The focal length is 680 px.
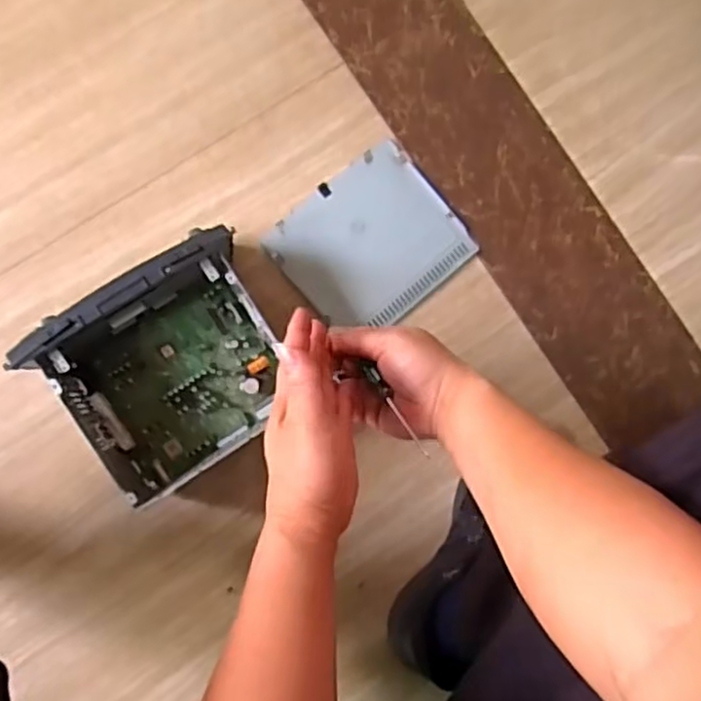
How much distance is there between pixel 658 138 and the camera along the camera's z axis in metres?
0.771

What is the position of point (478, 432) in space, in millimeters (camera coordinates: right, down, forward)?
(86, 55, 460)

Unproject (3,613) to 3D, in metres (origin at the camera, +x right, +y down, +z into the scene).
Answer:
(-0.335, 0.254, 0.661)

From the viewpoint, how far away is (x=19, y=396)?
0.667 meters

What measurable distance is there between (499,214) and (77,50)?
0.473 m

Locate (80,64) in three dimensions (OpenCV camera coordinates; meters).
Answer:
(-0.278, -0.294, 0.703)

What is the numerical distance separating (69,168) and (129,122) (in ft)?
0.255

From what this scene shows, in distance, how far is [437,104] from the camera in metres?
0.744

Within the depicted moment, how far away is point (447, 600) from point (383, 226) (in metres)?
0.378

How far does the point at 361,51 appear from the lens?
739mm

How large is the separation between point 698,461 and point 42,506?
1.885 ft

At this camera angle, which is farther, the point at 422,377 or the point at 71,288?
the point at 71,288

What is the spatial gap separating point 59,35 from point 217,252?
0.319 m

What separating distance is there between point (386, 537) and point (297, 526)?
32.3 cm

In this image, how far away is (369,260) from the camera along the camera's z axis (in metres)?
0.725

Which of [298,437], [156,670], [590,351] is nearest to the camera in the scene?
[298,437]

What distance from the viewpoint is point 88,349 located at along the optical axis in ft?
2.155

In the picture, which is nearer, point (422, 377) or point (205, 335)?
point (422, 377)

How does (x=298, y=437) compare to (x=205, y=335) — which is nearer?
(x=298, y=437)

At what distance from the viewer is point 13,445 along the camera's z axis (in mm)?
664

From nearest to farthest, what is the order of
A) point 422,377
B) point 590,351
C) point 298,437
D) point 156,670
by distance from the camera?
point 298,437 < point 422,377 < point 156,670 < point 590,351

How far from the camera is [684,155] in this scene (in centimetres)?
77.2

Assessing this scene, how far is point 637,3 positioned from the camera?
0.782 metres
